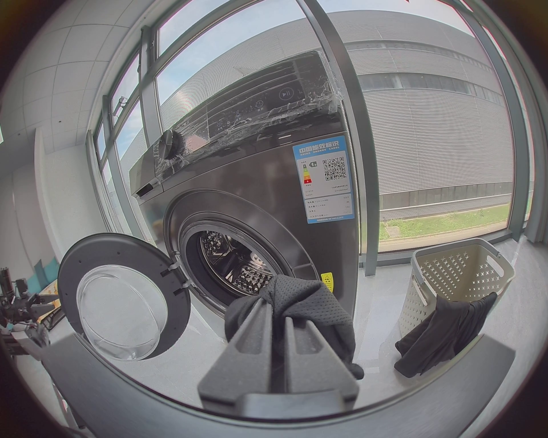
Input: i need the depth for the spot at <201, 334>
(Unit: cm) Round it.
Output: The estimated depth of the spot at <201, 334> from the camera is 65 cm.
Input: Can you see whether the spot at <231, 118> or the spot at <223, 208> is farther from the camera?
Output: From the camera's viewpoint, the farther of the spot at <231, 118> and the spot at <223, 208> is the spot at <223, 208>.
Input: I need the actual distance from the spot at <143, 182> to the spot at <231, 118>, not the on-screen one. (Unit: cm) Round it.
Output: The actual distance between the spot at <143, 182> and the spot at <231, 118> is close to 32 cm.
